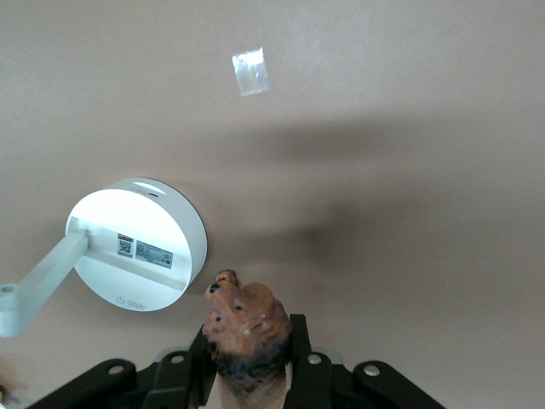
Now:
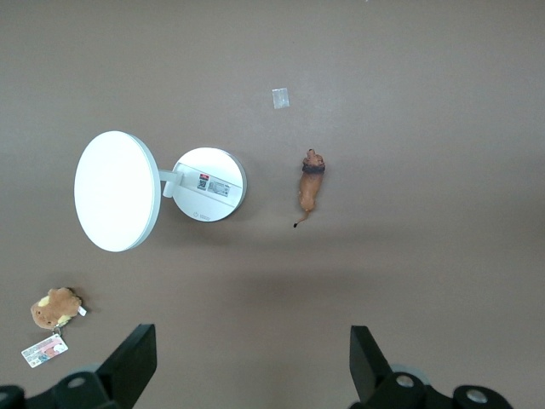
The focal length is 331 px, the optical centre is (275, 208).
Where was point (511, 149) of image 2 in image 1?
out of view
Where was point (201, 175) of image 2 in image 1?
[119, 235]
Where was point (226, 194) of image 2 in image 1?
[168, 264]
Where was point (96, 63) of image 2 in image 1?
out of view
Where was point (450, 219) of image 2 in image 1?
out of view
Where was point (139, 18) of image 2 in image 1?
out of view
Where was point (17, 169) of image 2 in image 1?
out of view
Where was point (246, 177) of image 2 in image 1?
[204, 229]
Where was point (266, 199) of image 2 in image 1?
[243, 262]
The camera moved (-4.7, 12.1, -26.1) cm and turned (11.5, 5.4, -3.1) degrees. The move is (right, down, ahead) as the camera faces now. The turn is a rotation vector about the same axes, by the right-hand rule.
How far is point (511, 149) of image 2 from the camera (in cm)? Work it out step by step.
In image 1: out of view, so can't triangulate
Estimated depth ~ 50.8 cm
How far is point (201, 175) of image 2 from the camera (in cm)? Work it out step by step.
In image 1: (119, 235)
Lens distortion: small
Without the rotation = (119, 235) rotated by (-11.5, -5.4, 3.1) degrees = (69, 297)
Disparity in x = 69 - 201 = -132 px
Pixels from centre = 69 - 275 = -206 px
Depth = (focal length * move right - pixels from centre * move ahead) / disparity = (331 * (-4.7) - (-206) * (-26.1)) / (-132) = (-1555.7 - 5376.6) / (-132) = -6932.3 / (-132) = 52.5 cm
